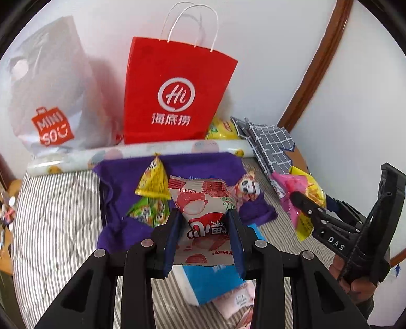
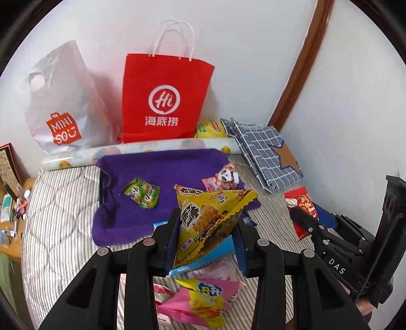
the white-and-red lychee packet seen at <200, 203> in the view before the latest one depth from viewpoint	4.5 inches.
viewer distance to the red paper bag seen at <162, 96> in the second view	14.1 inches.
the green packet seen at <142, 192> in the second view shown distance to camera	11.5 inches.
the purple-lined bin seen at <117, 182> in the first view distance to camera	11.7 inches.
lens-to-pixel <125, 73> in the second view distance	10.8 inches.
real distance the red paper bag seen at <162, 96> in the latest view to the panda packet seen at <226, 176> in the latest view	10.3 inches.
